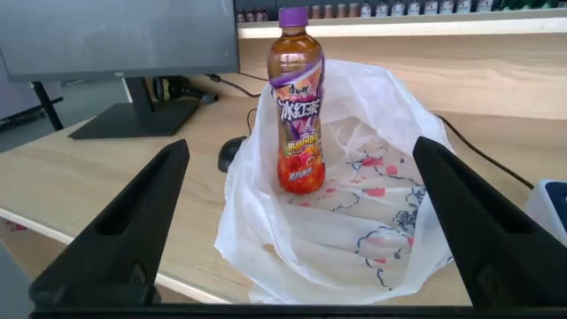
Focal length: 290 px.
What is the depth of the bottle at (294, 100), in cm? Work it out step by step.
Real span ≈ 5.1 cm
Edge pixels: (276, 100), (321, 100)
Span in the image = 321 − 276 = 45 px
Depth = focal length × real span ÷ span in the image = 290 × 5.1 ÷ 45 = 32.9 cm
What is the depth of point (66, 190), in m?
0.441
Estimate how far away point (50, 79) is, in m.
0.612
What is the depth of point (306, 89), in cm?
31.8
